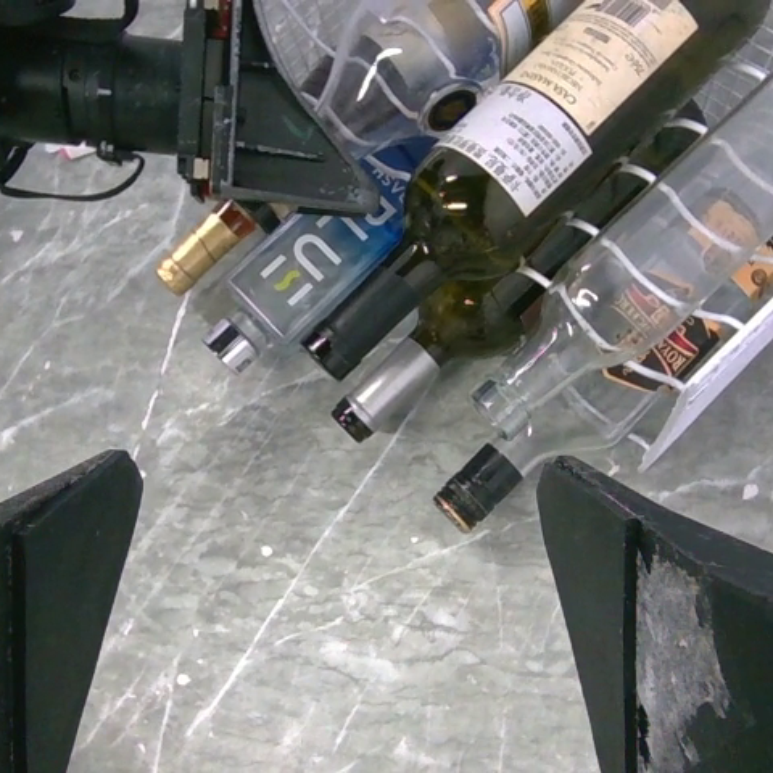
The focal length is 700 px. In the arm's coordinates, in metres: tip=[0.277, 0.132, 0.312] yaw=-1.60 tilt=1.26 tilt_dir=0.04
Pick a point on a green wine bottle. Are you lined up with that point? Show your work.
Green wine bottle: at (633, 52)
Where the gripper would land if lowered vertically: (455, 595)
Error right in the image ≈ 0.108 m
Error up in the image ≈ 0.225 m
Image right, in the arm's axes = (cos(yaw), sin(yaw)) = (cos(-1.60), sin(-1.60)) = (-0.029, -1.000)
Image up, in the arm's axes = (-sin(yaw), cos(yaw)) = (1.000, -0.029)
Move = error right * image right + error up * image up = 0.108 * (-0.029, -1.000) + 0.225 * (1.000, -0.029) = (0.222, -0.115) m
New position = tip + move = (0.277, 0.132) + (0.222, -0.115) = (0.499, 0.017) m
Distance to move = sqrt(0.222^2 + (-0.115)^2) = 0.250 m
Lined up (within 0.02 m)? 0.250 >= 0.02, so no
